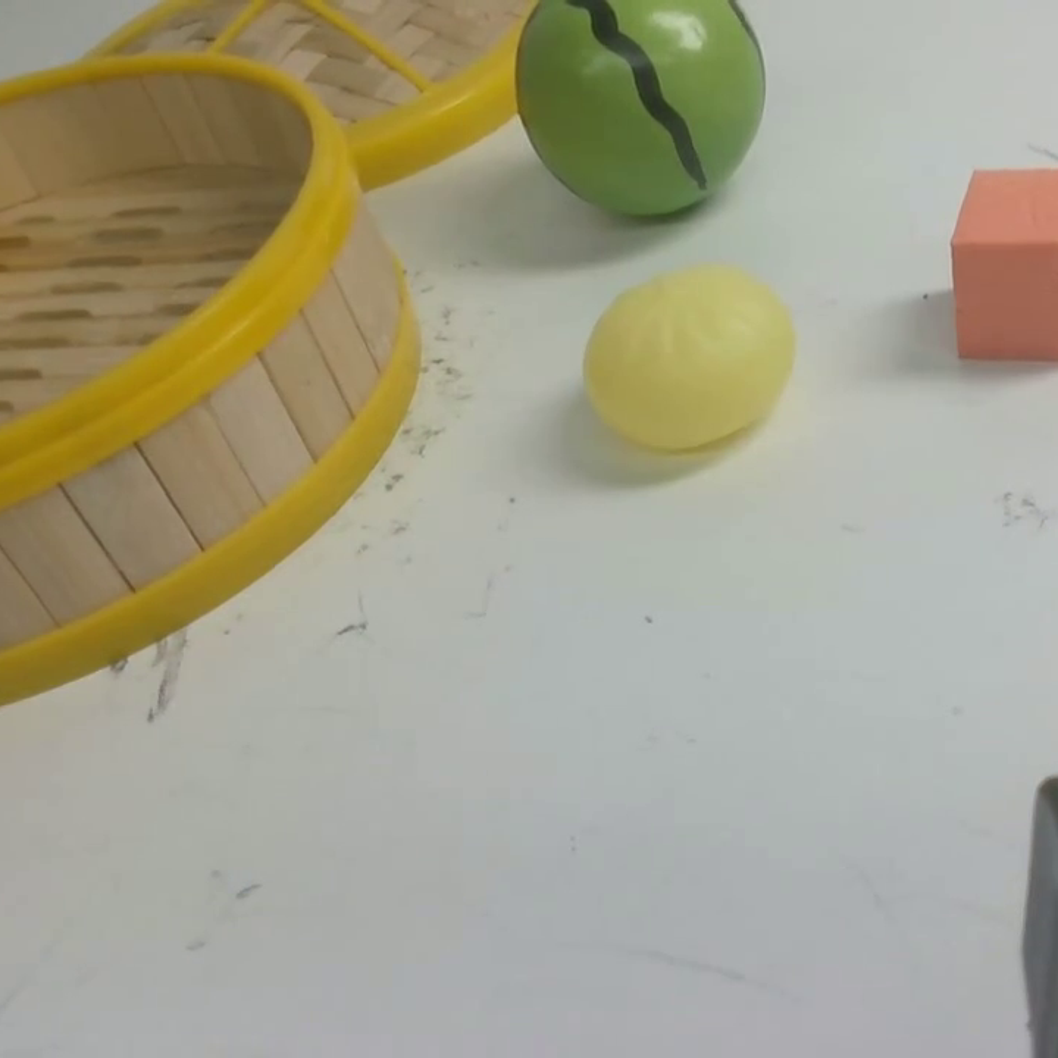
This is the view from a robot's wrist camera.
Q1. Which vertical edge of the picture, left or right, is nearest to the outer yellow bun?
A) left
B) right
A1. B)

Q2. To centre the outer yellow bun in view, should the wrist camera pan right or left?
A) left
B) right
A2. B)

